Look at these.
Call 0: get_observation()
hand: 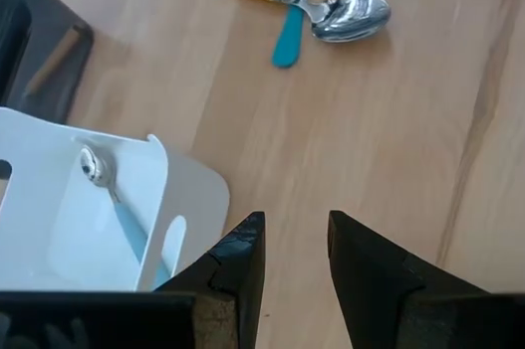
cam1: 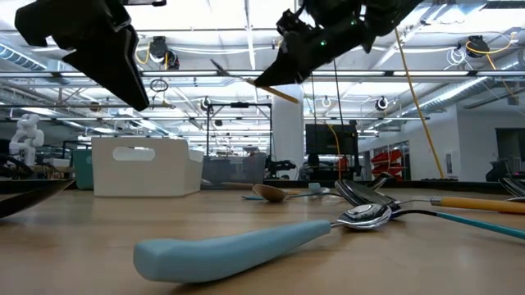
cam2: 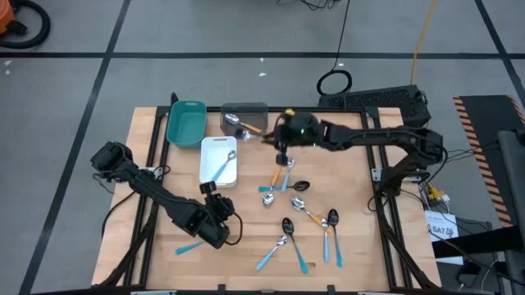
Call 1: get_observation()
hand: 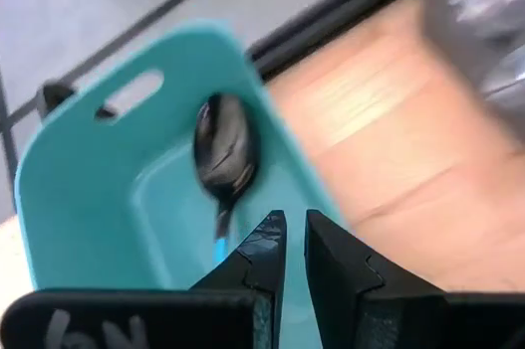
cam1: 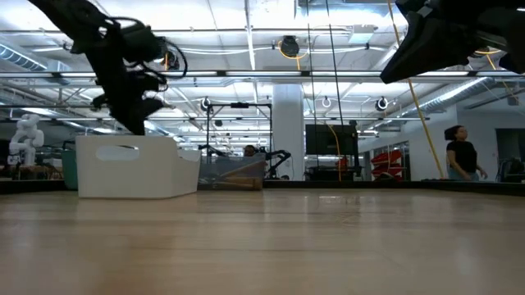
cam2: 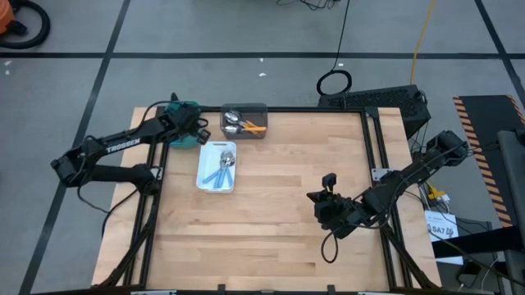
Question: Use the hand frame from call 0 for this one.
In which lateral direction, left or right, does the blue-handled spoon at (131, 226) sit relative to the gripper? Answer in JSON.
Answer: {"answer": "left"}

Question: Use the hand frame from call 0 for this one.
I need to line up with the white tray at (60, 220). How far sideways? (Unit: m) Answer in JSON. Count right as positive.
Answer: {"right_m": -0.198}

